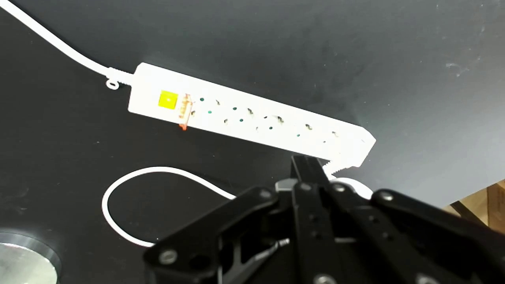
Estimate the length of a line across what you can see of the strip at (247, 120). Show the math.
Actual size: about 32.1 cm
Endpoints: (131, 86), (366, 155)
Size in pixels = sqrt((366 - 131)^2 + (155 - 86)^2) = 245 px
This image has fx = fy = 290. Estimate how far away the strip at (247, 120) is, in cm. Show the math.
Distance from the camera = focal length * actual size / size in pixels = 290 * 32.1 / 245 = 38.0 cm
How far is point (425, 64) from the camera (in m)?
0.404
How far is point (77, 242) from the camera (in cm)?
46.1
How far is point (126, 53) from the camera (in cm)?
33.2
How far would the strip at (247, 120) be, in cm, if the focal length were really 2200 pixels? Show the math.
Distance from the camera = focal length * actual size / size in pixels = 2200 * 32.1 / 245 = 288.2 cm
